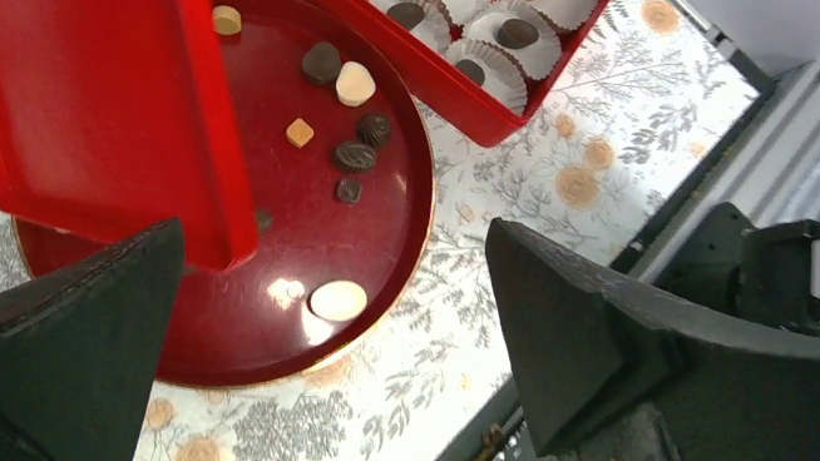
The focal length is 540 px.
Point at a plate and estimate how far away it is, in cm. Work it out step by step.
Pixel: (311, 237)
Edge pixels: (283, 377), (333, 16)
Span in pixels = sqrt((333 - 283)^2 + (377 - 16)^2) = 364 px
Real span: about 28.0 cm
Distance from the camera = focal length * real span / span in pixels = 540 * 28.0 / 364 = 41.5 cm
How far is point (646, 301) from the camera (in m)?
0.087
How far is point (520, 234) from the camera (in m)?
0.125
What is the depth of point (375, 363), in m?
0.398
